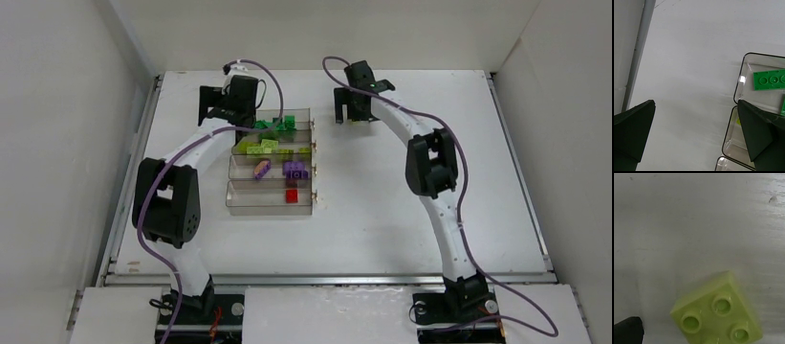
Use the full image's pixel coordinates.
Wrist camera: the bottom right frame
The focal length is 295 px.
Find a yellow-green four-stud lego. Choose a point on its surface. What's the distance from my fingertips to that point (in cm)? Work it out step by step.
Where the fingertips would meet: at (726, 321), depth ≈ 14.9 cm
Yellow-green four-stud lego: at (716, 317), depth ≈ 13.0 cm
Ahead = object depth - fingertip depth = 13.0 - 14.9 = -1.9 cm
Right of the fingertips ≈ -0.3 cm
Down from the fingertips ≈ -0.4 cm
Distance = √(ahead² + right² + down²) = √((-1.9)² + (-0.3)² + (-0.4)²) = 2.0 cm
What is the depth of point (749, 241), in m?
0.143
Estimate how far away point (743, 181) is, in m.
0.135
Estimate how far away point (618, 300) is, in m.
0.150
